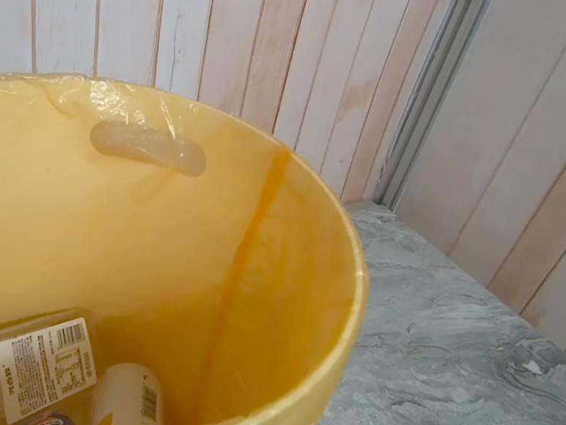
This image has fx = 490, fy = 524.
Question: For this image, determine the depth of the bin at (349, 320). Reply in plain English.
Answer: Maybe 21.3 cm.

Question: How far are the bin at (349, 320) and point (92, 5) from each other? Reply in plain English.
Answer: About 42.3 cm, straight-line.

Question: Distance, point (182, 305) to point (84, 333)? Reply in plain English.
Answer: Best guess: 8.7 cm.

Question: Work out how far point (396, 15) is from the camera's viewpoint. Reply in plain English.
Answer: It's roughly 76.4 cm from the lens.

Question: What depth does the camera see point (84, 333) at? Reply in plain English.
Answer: Roughly 39.4 cm.

